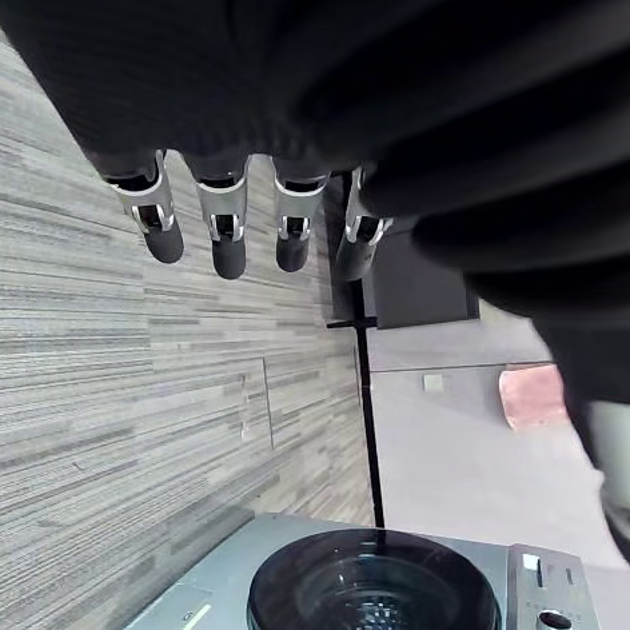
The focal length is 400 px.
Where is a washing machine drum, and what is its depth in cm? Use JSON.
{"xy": [343, 579], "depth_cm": 81.3}
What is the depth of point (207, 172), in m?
0.11
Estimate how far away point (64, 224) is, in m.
0.76
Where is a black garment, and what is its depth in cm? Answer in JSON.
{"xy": [542, 122], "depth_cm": 5.4}
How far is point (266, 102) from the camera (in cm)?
6.8
